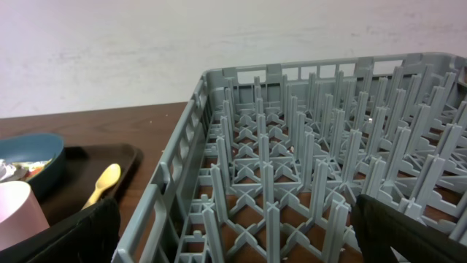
The displacement from the fingertips to the pink cup @ x=23, y=221 in the end-effector frame is 206 mm left, 107 mm down and 101 mm forward.
To be level with the tray @ x=90, y=159, the gripper must still advance 299 mm.
Compared with the fingertips, the tray @ x=90, y=159 sits off to the side by 263 mm left.
